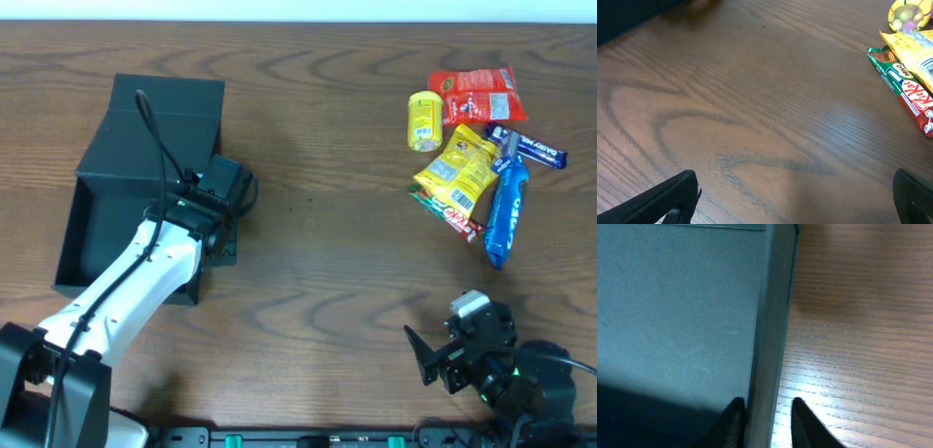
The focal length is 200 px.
> What's the spacing between the jaw tips and the KitKat at [912, 93] (centimeters)? Roughly is fine. Digits only.
20
